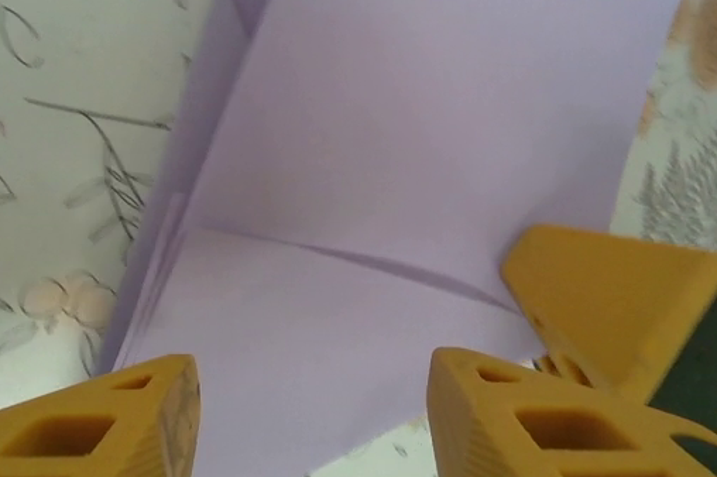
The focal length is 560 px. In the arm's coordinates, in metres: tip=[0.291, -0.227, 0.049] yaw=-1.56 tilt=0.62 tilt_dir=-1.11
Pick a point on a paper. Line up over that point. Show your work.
Paper: at (312, 346)
Spot straight below the gripper: (226, 305)
Error right in the image ≈ 0.018 m
Error up in the image ≈ -0.012 m
Image right, in the arm's axes = (cos(yaw), sin(yaw)) = (cos(-1.56), sin(-1.56)) = (0.011, -1.000)
Image up, in the arm's axes = (-sin(yaw), cos(yaw)) = (1.000, 0.011)
Move = error right × image right + error up × image up = 0.018 × (0.011, -1.000) + (-0.012) × (1.000, 0.011) = (-0.012, -0.018) m
Target = tip + move = (0.291, -0.227) + (-0.012, -0.018) = (0.279, -0.245) m
Distance to move = √((-0.012)² + (-0.018)²) = 0.022 m
Already lined up (within 0.02 m)? 0.022 ≥ 0.02, so no
